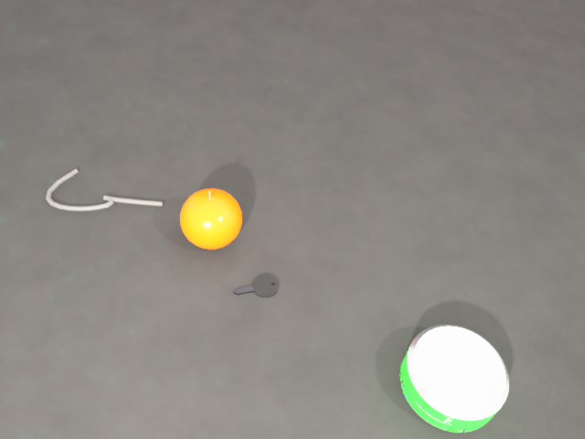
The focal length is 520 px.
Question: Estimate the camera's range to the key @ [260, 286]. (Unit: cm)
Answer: 51 centimeters

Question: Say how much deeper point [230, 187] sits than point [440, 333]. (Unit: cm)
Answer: 15 centimeters

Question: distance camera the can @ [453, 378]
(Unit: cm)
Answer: 43 centimeters

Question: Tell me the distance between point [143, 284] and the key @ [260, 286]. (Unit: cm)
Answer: 11 centimeters

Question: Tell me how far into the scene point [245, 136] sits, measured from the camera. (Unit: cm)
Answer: 66 centimeters

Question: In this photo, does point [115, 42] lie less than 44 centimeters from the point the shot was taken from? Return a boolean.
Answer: False

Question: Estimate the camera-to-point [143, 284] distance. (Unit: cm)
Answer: 51 centimeters

